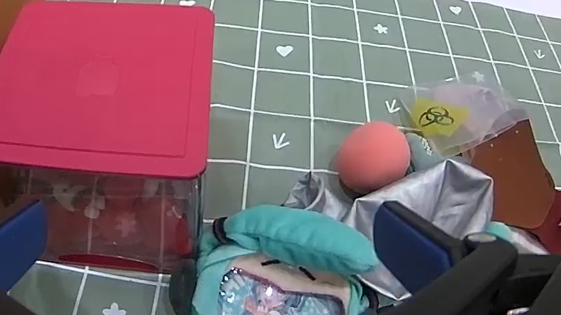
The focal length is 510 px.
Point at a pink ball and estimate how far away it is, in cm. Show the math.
Pixel: (372, 156)
Edge pixels: (336, 172), (407, 140)
Size in the image = sqrt((407 - 336)^2 + (172 - 140)^2) = 78 px
True size: about 5.2 cm
Depth = focal length * true size / size in the image = 510 * 5.2 / 78 = 34.0 cm
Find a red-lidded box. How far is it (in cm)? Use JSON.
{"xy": [90, 87], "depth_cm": 24.7}
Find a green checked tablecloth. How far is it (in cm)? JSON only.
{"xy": [356, 32], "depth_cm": 45.9}
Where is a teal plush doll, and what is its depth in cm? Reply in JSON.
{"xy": [275, 271], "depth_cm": 27.0}
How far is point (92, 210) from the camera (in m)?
0.246
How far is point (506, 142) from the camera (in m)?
0.318
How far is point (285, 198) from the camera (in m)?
0.339
